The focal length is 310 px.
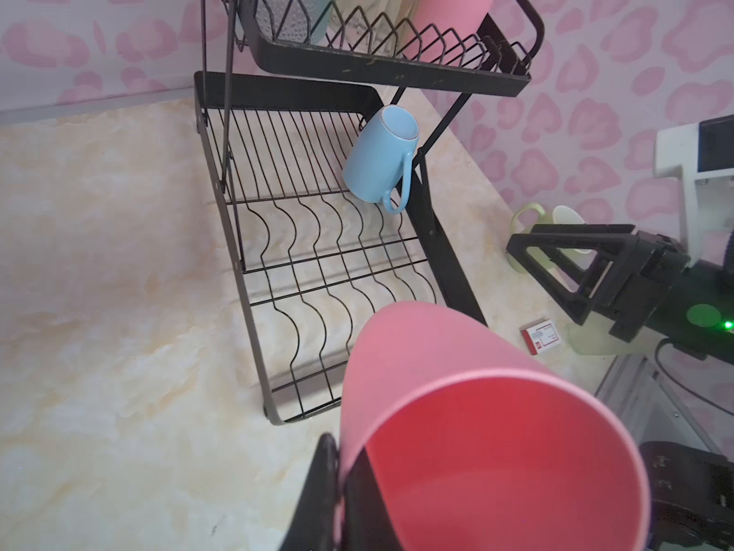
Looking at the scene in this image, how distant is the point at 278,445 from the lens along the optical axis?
317 millimetres

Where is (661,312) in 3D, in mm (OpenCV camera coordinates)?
(211, 25, 243)

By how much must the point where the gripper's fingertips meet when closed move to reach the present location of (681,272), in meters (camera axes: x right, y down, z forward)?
(0.211, -0.052, 0.125)

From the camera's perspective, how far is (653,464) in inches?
15.08

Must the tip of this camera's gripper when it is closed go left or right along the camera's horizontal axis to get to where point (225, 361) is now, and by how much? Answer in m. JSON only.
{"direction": "left", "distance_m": 0.148}

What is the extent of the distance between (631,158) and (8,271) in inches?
33.87

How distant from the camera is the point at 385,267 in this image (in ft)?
1.446

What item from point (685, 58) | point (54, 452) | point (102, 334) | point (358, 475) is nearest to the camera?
point (358, 475)

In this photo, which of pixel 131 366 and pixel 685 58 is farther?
pixel 685 58

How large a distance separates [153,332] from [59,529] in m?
0.158

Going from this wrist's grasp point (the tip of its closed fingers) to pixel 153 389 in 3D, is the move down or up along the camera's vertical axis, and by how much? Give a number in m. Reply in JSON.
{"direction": "down", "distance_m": 0.055}

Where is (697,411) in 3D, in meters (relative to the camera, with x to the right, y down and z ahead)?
(0.618, 0.239, 0.641)

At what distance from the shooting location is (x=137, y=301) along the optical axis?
0.307 meters

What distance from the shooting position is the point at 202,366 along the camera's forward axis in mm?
312

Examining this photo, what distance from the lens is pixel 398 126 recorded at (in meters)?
0.394

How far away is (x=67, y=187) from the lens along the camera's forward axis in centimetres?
31.7

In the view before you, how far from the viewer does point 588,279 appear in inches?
9.73

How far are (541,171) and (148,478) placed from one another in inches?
30.37

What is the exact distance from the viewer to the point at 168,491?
264mm

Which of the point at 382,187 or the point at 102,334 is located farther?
the point at 382,187

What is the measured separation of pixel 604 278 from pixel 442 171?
429mm

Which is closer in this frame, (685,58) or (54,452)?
(54,452)

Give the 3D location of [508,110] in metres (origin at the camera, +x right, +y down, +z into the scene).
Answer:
(0.284, -0.317, 0.658)

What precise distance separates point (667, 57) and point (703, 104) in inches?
3.19

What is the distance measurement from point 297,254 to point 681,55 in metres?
0.602

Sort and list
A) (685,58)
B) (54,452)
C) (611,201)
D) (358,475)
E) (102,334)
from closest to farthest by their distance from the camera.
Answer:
(358,475) < (54,452) < (102,334) < (685,58) < (611,201)

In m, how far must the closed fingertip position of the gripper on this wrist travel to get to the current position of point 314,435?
0.273
